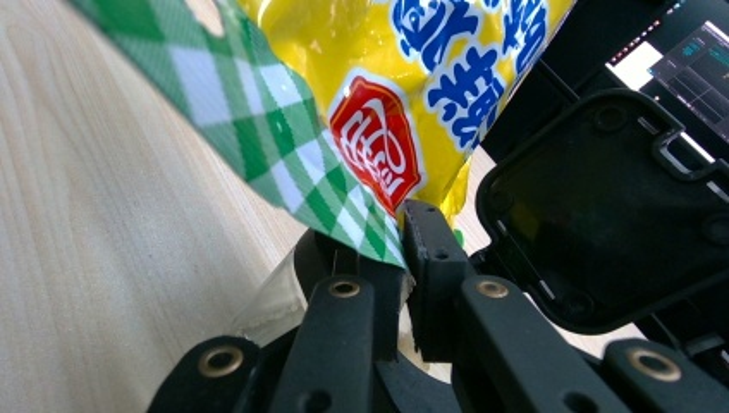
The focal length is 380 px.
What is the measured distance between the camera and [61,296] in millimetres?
132

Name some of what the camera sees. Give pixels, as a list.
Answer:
- bag [387,85]

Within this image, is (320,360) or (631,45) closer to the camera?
(320,360)

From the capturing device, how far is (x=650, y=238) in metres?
0.125

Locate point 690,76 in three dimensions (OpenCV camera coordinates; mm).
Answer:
(1247, -496, 1420)

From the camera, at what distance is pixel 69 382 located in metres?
0.119

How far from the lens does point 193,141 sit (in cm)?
21.8

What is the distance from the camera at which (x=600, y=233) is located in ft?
0.441

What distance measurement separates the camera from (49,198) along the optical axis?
14.9 cm

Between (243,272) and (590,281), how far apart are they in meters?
0.150

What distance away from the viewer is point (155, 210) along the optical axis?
0.574ft

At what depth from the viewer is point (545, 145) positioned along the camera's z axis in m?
0.147

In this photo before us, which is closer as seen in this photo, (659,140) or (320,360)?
(320,360)

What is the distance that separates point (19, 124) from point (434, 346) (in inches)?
7.64

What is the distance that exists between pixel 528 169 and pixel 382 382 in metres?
0.113

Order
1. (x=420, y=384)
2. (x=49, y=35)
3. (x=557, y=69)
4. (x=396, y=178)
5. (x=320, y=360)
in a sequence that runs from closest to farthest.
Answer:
(x=320, y=360)
(x=420, y=384)
(x=396, y=178)
(x=49, y=35)
(x=557, y=69)

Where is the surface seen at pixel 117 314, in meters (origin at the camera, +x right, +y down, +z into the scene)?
(-0.092, 0.040, 0.139)

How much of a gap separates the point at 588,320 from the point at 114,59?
27.6cm
